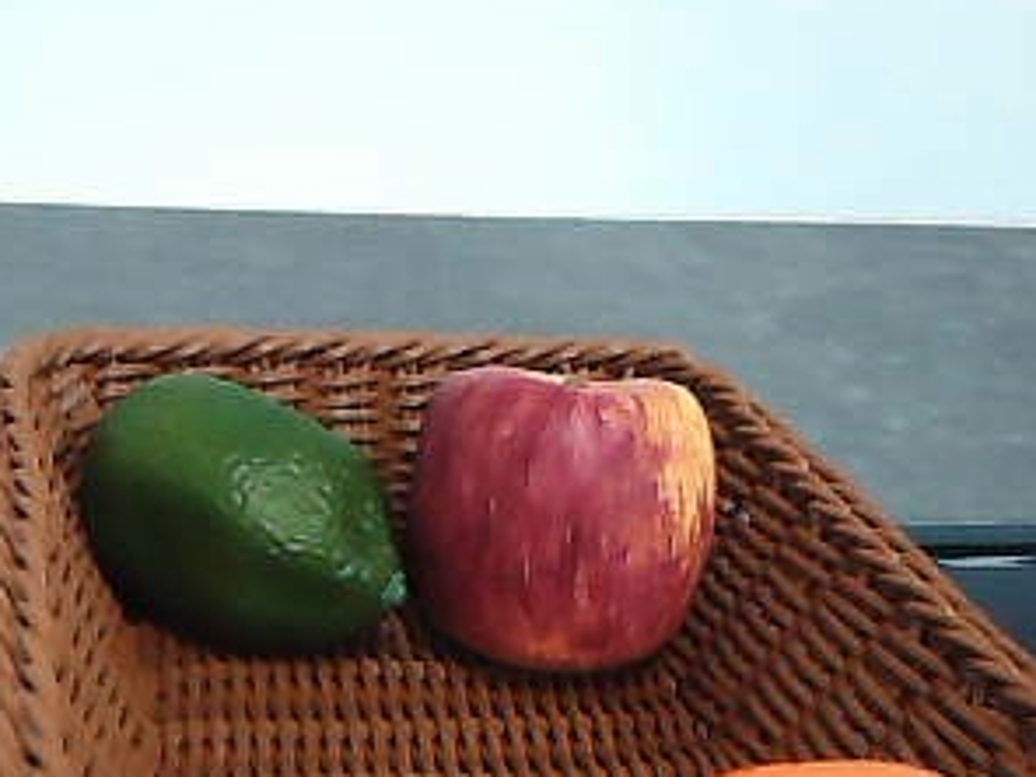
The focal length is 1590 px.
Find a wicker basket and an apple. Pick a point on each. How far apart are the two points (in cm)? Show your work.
Wicker basket: at (162, 768), depth: about 33.8 cm
Apple: at (565, 495), depth: about 34.2 cm
Offset across the image: about 10.4 cm
Depth offset = 34.2 - 33.8 = 0.4 cm
Total distance = sqrt(offset across the image^2 + depth offset^2) = sqrt(10.4^2 + 0.4^2) = 10.4 cm
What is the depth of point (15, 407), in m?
0.361
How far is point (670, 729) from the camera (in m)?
0.369
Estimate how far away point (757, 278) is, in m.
0.705
